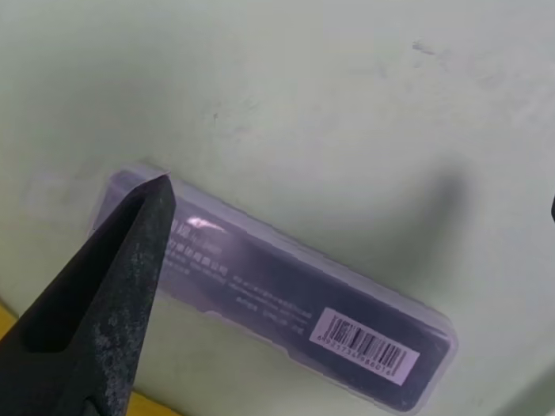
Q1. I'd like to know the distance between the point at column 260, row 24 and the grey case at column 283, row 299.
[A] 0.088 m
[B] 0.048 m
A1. A

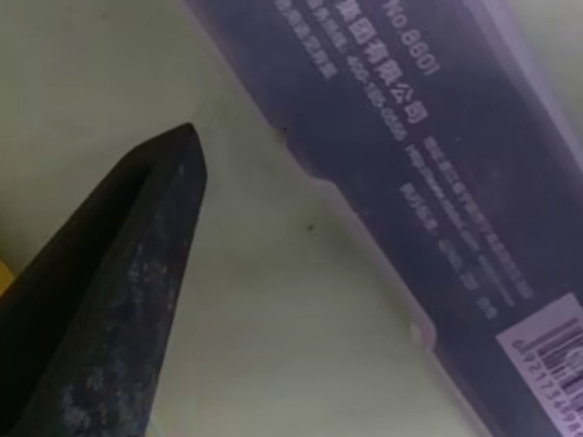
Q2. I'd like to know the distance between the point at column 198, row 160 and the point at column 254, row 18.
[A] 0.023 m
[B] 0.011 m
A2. A

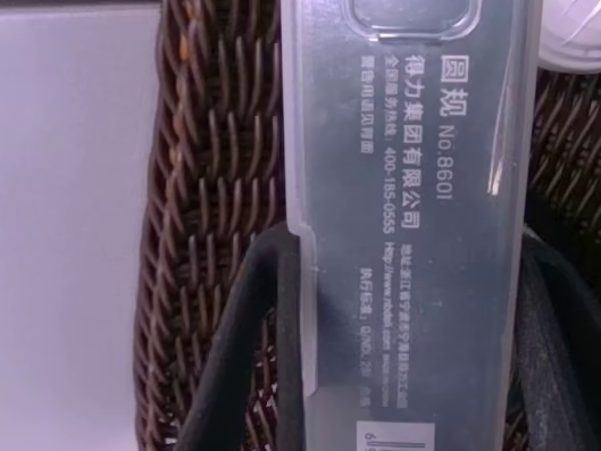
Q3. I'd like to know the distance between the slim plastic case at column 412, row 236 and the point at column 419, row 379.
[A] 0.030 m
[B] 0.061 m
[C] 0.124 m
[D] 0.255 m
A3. A

